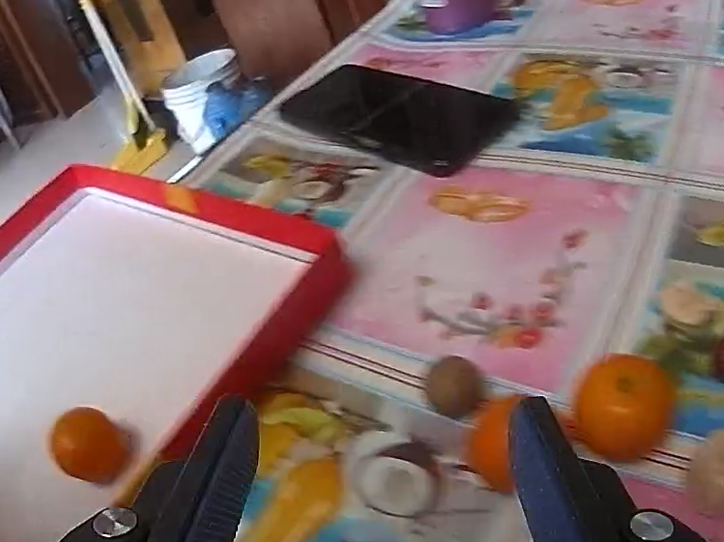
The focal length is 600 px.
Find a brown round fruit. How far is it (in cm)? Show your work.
Position in the image: (453, 385)
Opposite edges: (454, 356), (454, 417)
Size in pixels = 417 - 356 = 61 px
Actual size ≈ 2.2 cm
Depth = focal length × actual size / size in pixels = 600 × 2.2 / 61 = 21.6 cm
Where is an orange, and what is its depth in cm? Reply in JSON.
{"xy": [88, 445], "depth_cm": 21.5}
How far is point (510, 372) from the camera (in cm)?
22.4
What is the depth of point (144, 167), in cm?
232.5
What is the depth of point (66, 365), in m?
0.285
